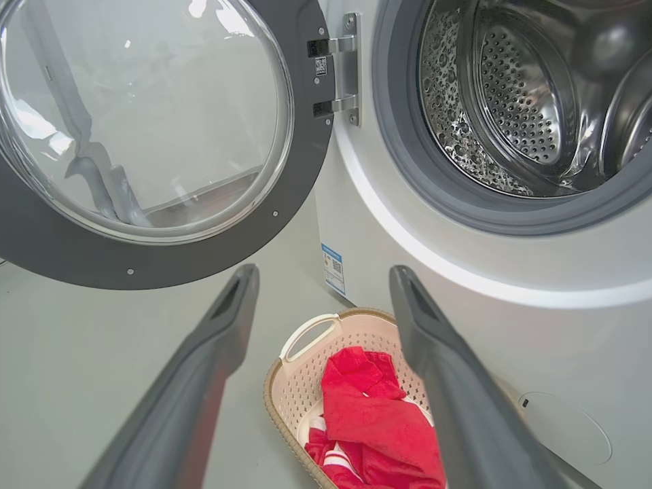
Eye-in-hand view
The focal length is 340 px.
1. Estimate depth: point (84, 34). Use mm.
272
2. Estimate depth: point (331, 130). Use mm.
452
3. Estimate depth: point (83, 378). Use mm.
576
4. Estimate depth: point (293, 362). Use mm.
453
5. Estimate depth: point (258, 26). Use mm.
330
